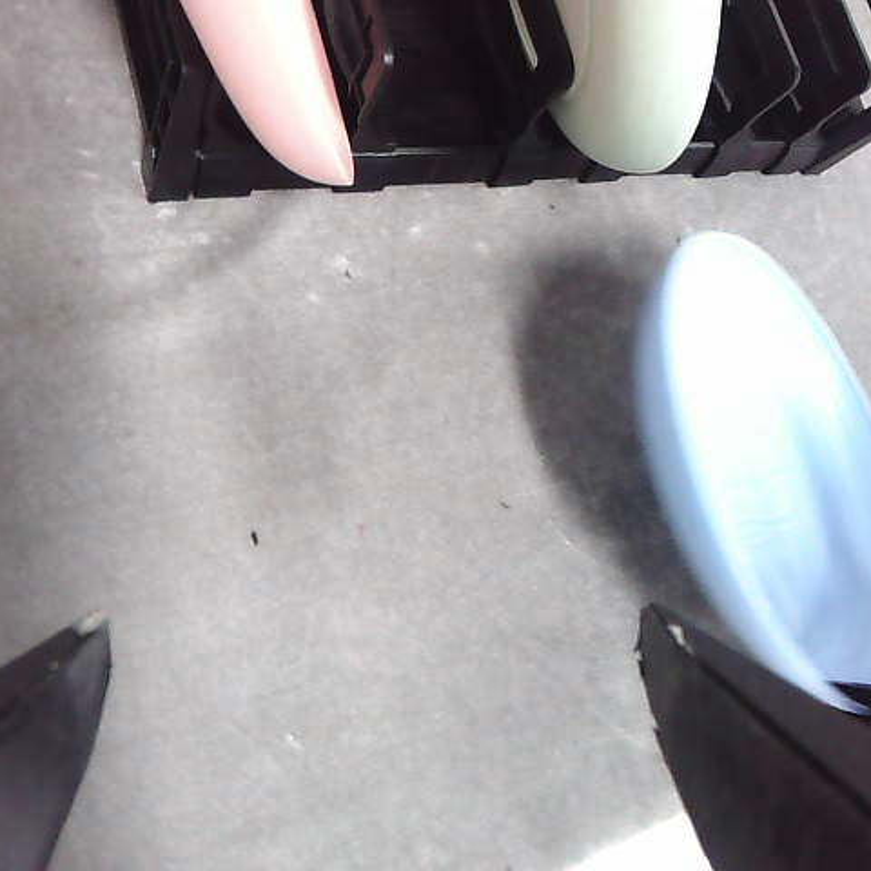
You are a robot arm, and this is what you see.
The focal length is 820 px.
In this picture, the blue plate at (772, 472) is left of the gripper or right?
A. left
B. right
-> B. right
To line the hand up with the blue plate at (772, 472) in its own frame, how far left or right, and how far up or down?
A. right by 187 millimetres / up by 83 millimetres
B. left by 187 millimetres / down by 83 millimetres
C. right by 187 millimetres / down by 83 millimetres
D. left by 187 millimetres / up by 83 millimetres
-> C. right by 187 millimetres / down by 83 millimetres
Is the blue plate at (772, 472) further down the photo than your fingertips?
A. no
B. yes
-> A. no
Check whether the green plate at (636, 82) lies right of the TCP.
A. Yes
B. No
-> A. Yes
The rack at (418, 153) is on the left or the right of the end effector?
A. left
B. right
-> B. right
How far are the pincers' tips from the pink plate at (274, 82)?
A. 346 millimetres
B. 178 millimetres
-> B. 178 millimetres
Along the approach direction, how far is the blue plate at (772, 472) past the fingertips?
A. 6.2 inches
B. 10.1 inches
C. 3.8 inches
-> B. 10.1 inches
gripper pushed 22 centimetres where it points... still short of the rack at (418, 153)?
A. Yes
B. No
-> A. Yes
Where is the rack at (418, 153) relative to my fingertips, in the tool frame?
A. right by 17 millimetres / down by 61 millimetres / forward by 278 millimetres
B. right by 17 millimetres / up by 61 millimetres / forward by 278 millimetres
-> B. right by 17 millimetres / up by 61 millimetres / forward by 278 millimetres
